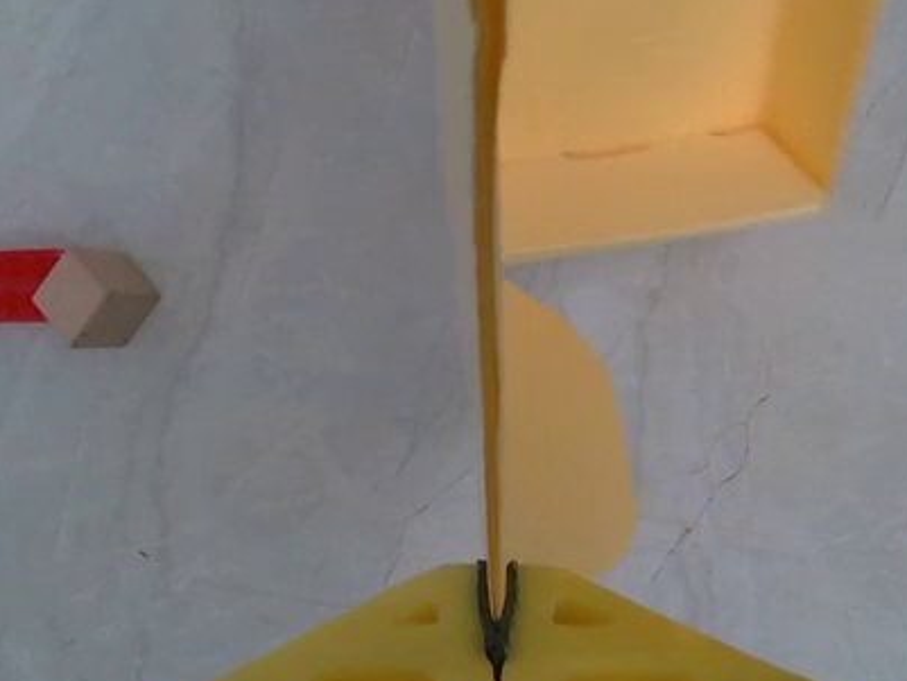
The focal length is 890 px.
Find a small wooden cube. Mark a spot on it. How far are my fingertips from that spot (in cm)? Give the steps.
Where the fingertips would meet: at (499, 619), depth ≈ 9.3 cm
Small wooden cube: at (93, 292), depth ≈ 35.1 cm
Ahead = object depth - fingertip depth = 35.1 - 9.3 = 25.8 cm
Right of the fingertips ≈ -15.9 cm
Down from the fingertips ≈ -3.1 cm
Distance = √(ahead² + right² + down²) = √(25.8² + (-15.9)² + (-3.1)²) = 30.5 cm
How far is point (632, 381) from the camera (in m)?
0.302
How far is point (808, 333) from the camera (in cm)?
28.2
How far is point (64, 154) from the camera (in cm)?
40.1
